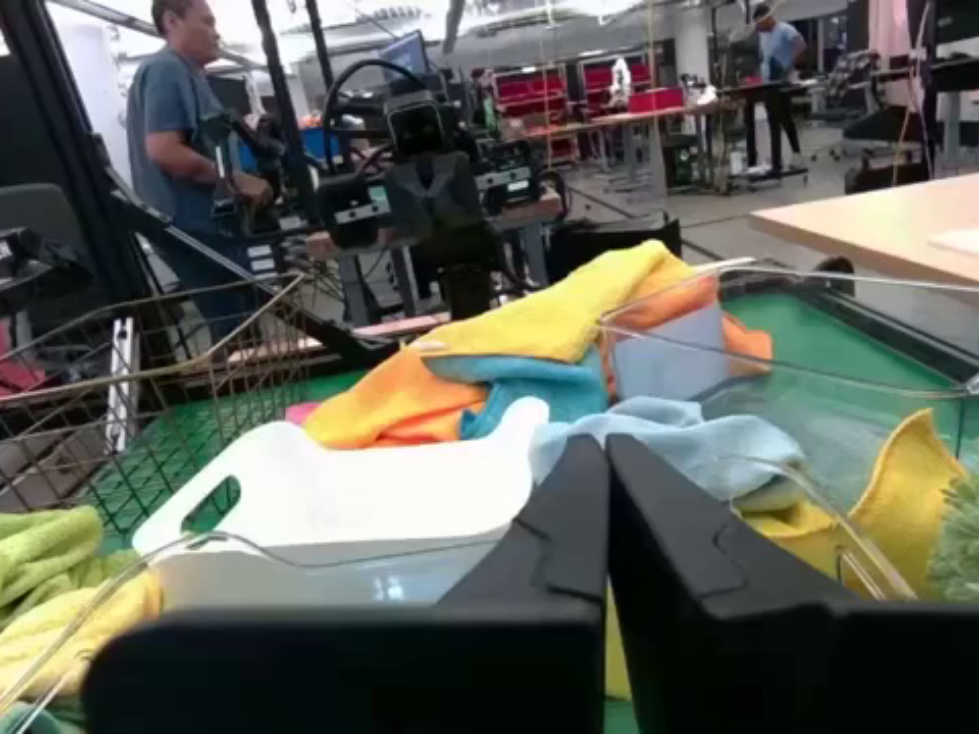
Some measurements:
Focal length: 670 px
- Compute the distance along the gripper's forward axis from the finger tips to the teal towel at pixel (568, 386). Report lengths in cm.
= 35.7
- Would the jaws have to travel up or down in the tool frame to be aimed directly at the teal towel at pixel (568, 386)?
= down
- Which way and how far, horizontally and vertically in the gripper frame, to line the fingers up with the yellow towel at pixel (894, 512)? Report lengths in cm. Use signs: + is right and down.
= +12.6, +8.4
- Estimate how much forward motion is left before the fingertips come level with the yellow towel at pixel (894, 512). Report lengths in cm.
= 12.2
